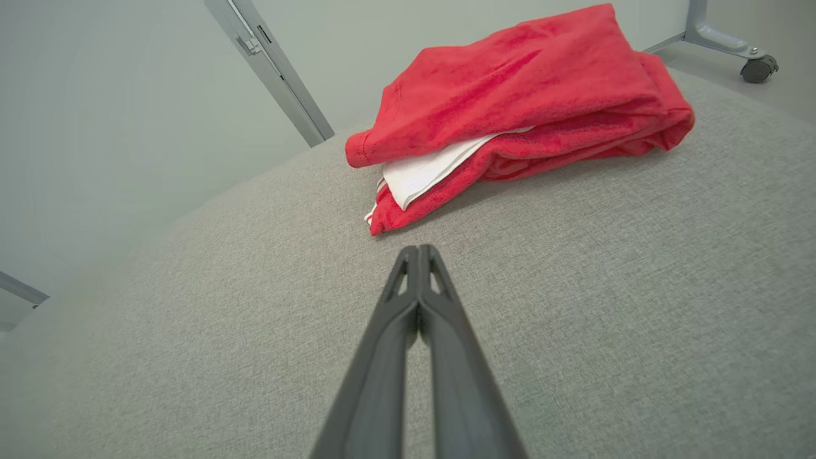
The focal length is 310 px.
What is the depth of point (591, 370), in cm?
14.3
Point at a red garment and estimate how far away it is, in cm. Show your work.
Pixel: (516, 108)
Endpoints: (346, 158), (663, 65)
Size in the image = √((663 - 346)² + (158 - 65)²) = 330 px
Real size ≈ 21.6 cm
Distance from the camera = focal length · real size / size in the image = 310 · 21.6 / 330 = 20.3 cm
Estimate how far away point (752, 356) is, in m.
0.122
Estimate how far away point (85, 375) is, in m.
0.281
